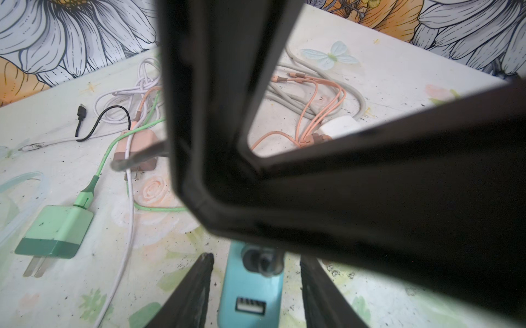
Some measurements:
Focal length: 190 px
For the teal adapter seen at (250, 295), what's the left/right correction for the gripper? (in cm) Answer in a sentence.
I'd say 0.2 centimetres left.
